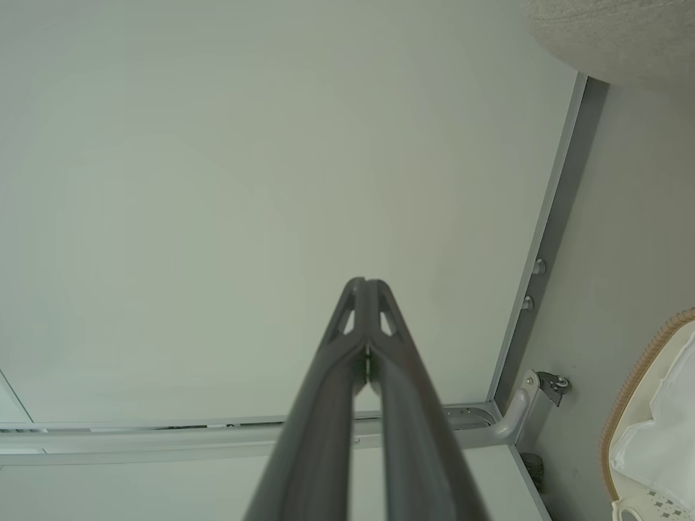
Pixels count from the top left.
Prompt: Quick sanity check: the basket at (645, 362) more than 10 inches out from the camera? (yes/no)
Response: Yes

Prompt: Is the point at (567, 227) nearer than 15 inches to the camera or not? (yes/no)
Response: No

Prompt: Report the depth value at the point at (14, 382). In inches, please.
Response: About 30.7 inches

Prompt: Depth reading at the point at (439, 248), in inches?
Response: About 27.4 inches

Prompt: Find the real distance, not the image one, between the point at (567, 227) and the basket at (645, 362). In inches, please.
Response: About 15.7 inches

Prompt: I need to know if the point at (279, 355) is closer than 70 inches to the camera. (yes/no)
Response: Yes

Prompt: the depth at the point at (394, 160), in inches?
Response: About 24.1 inches

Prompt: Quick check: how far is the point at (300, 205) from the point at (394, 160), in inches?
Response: About 7.3 inches

